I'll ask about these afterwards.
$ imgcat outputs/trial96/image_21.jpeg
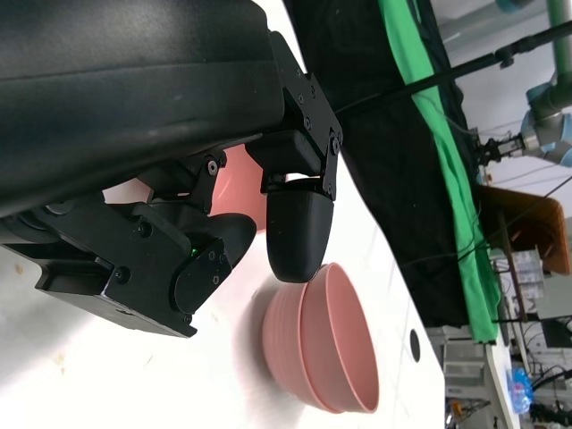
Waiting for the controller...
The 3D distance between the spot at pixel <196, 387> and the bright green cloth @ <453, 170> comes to 82.8 centimetres.
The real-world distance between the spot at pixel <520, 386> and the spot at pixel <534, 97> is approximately 101.0 centimetres.
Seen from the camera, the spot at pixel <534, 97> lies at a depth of 109.8 centimetres.
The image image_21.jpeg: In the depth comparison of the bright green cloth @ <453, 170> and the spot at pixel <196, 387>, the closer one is the spot at pixel <196, 387>.
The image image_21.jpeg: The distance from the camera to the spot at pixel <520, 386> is 127.4 centimetres.
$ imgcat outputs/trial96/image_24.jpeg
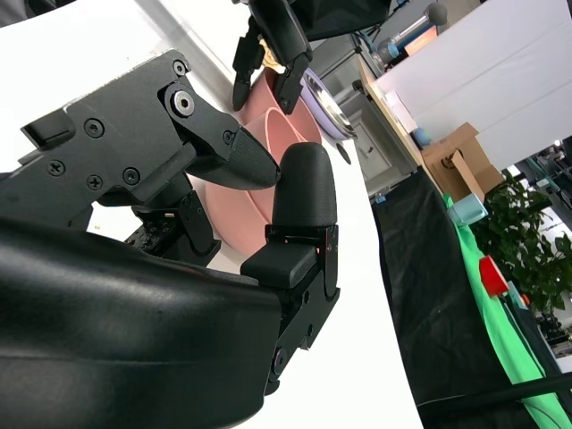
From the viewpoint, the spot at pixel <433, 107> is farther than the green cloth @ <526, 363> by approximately 143.4 centimetres.
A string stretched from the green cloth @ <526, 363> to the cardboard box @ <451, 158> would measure 140.4 centimetres.
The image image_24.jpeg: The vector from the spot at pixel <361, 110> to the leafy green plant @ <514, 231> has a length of 258.4 centimetres.
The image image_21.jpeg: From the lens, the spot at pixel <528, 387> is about 130.0 centimetres away.
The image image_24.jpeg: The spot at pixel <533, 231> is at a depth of 351.4 centimetres.
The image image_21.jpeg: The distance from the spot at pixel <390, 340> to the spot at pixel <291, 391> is 33.8 centimetres.
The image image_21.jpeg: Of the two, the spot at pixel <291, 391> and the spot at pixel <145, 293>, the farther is the spot at pixel <291, 391>.
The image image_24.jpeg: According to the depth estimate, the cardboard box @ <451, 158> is 191.6 centimetres from the camera.
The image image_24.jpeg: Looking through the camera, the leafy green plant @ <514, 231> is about 353.5 centimetres away.
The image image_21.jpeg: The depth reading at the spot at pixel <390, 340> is 55.3 centimetres.
